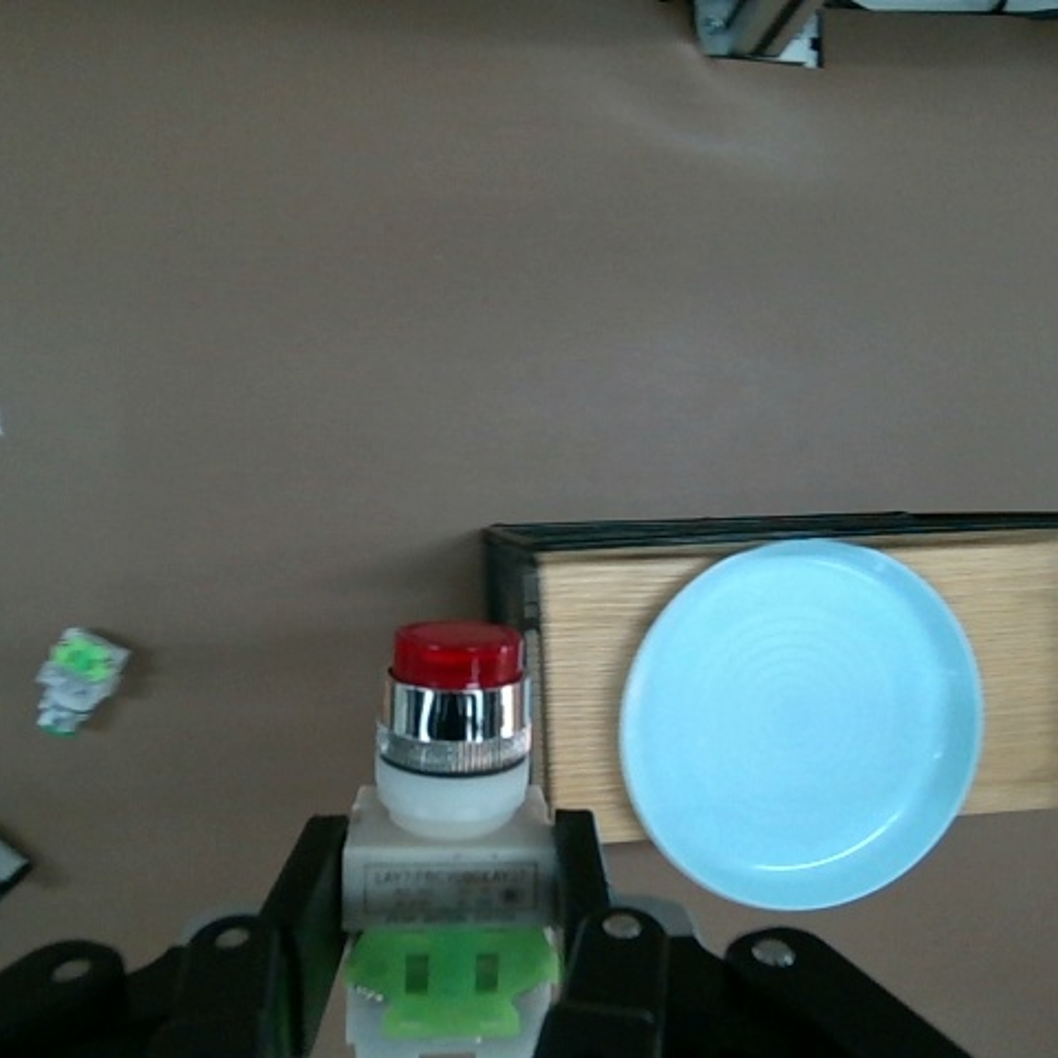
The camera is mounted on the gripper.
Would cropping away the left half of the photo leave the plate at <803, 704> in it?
yes
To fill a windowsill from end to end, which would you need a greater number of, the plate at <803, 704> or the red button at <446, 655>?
the red button
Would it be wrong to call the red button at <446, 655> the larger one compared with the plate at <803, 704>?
yes
